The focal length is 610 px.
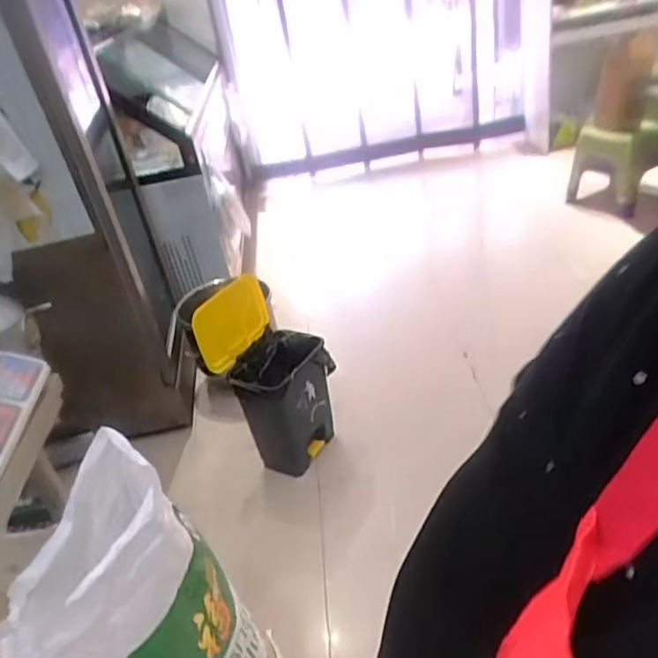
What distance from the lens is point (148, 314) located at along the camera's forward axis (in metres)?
1.929

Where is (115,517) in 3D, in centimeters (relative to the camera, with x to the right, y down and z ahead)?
(-38.8, 34.1, 110.5)

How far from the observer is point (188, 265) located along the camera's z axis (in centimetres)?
234.0

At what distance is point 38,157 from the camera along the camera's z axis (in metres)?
1.533

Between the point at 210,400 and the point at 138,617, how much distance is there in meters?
1.313

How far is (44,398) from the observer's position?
1.120m

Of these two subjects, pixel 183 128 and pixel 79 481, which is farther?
pixel 183 128

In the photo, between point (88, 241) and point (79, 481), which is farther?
point (88, 241)

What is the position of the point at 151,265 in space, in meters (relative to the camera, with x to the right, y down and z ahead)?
(-0.632, -0.227, 2.167)

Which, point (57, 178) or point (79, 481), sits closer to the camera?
point (79, 481)

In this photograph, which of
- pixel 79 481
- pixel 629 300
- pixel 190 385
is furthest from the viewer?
pixel 190 385

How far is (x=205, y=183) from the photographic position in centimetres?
223.7

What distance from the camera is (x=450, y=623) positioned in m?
0.413

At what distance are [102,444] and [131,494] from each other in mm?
166

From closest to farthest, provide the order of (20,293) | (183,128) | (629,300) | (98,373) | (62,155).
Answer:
(629,300)
(62,155)
(20,293)
(98,373)
(183,128)

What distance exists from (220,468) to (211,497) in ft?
0.322

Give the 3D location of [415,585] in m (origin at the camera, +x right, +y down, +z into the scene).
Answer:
(0.060, 0.178, 0.423)

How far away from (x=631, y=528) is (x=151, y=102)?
231.8 centimetres

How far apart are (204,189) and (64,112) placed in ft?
2.703

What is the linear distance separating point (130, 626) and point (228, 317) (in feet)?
3.472

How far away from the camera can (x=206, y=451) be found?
2102 mm

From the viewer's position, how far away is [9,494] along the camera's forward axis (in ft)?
3.866

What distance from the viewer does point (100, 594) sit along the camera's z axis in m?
0.788
